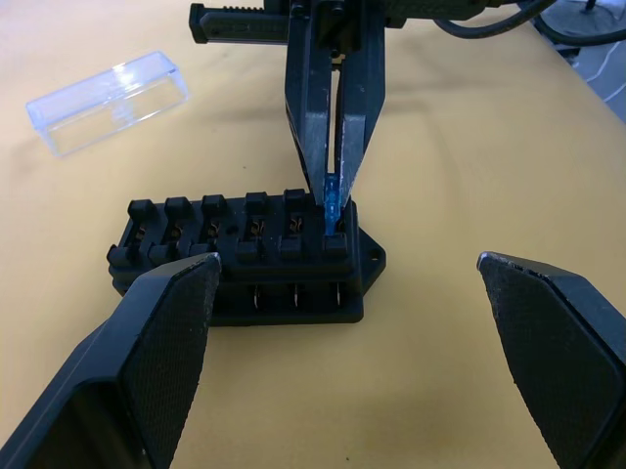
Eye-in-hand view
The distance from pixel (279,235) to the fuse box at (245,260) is 0.6 in.
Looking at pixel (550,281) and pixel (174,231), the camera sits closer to pixel (550,281).
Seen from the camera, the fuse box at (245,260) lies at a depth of 5.0 in.
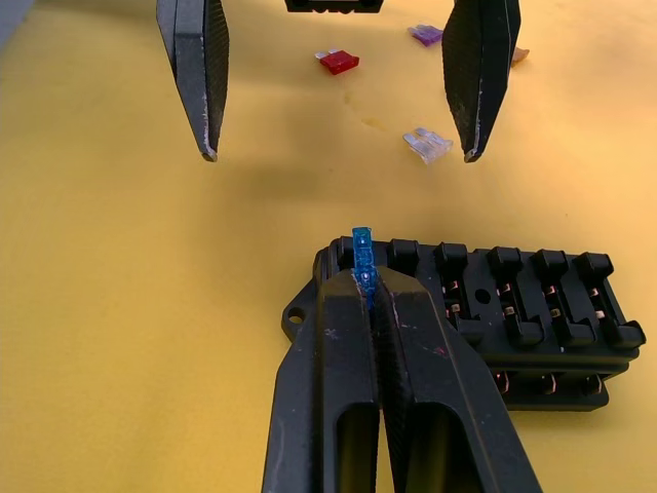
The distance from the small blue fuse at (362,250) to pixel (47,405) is 3.6 in.
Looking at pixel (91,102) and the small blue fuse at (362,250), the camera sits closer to the small blue fuse at (362,250).
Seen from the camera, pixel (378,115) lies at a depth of 7.5 in.
